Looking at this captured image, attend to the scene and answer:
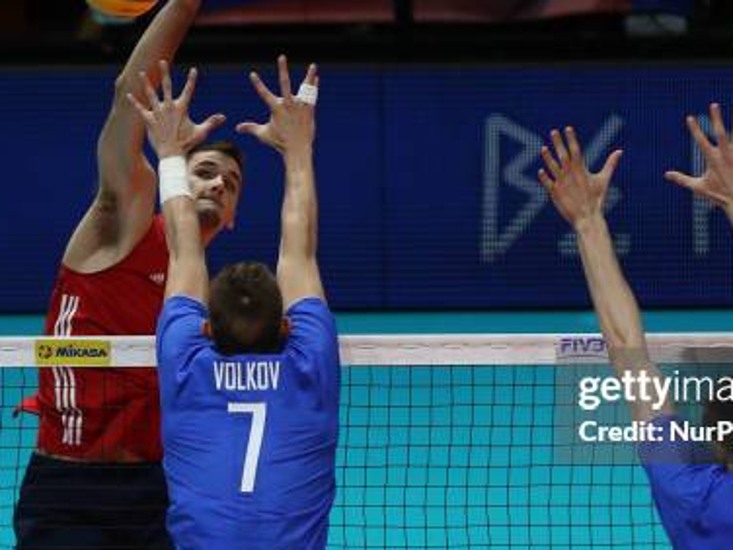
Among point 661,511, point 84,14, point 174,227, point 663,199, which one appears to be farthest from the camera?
point 84,14

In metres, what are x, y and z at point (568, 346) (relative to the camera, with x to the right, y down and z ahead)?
(0.72, 0.26, 14.87)

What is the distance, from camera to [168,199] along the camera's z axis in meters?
13.3

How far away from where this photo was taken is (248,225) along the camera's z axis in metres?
37.1

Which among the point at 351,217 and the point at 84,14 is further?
the point at 84,14

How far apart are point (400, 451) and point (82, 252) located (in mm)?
11046

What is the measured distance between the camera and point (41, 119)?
37064mm

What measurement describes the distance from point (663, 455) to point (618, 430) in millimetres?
3993

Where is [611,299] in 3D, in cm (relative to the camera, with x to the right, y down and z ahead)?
(72, 7, 1216)

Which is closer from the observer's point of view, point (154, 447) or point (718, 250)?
point (154, 447)

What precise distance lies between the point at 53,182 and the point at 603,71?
5.03 m

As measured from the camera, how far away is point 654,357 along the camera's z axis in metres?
14.3

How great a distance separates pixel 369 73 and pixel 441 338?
21.7 metres

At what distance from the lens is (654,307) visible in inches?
1451

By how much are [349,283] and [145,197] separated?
21778 mm

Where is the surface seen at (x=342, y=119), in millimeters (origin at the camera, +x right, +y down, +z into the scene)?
(-217, -1379, 36886)

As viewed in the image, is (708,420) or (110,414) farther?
(110,414)

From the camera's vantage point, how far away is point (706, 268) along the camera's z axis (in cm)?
3660

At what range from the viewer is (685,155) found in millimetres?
36233

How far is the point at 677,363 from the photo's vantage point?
14599 mm

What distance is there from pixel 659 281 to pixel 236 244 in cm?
379

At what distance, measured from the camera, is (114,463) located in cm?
1508

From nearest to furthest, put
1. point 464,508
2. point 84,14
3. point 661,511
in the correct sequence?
point 661,511
point 464,508
point 84,14
